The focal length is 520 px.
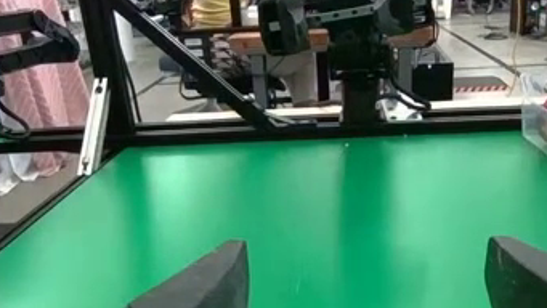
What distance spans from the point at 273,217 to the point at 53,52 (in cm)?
68.3

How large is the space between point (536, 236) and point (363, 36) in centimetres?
35.3

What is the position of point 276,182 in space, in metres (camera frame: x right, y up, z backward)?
(0.006, -0.036, -0.665)

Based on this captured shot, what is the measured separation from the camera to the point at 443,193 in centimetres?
58.3

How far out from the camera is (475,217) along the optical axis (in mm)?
517

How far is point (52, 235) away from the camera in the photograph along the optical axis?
58.0cm

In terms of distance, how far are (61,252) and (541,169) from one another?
55.7 centimetres

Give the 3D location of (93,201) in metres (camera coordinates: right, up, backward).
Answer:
(-0.221, -0.060, -0.660)

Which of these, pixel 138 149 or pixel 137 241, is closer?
pixel 137 241

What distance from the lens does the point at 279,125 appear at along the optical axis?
0.827 metres

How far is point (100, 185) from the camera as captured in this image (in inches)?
28.07

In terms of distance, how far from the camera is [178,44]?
2.645 feet

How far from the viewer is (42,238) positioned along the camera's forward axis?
1.882 feet

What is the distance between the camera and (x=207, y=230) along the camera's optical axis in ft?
1.828

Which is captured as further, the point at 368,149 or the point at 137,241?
the point at 368,149

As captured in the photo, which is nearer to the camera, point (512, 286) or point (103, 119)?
point (512, 286)

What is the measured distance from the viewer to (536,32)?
15.404ft

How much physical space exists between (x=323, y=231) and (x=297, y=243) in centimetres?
3.2

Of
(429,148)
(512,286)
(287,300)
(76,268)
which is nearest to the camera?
(512,286)

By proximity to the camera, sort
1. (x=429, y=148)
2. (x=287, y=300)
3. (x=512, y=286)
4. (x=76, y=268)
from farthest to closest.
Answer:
(x=429, y=148)
(x=76, y=268)
(x=287, y=300)
(x=512, y=286)

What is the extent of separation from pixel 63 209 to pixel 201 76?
0.289 m

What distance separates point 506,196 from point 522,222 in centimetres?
6.2

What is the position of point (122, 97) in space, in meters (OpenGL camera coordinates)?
(-0.235, 0.088, -0.841)
